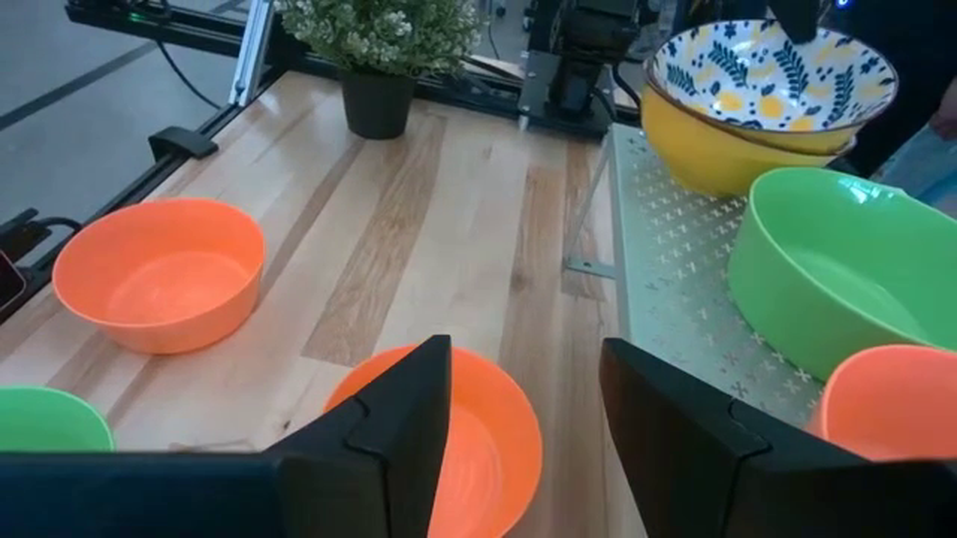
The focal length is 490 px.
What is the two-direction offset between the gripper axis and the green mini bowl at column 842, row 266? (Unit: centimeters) 18 cm right, 3 cm down.
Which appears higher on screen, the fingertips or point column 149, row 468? The fingertips.
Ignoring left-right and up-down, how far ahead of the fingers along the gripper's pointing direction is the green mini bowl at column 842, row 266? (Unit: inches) 6 in.
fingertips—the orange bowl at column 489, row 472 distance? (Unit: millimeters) 205 mm.
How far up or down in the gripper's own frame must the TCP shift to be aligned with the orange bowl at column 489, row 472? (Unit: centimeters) 16 cm down.
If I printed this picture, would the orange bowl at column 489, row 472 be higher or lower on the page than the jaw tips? Lower.
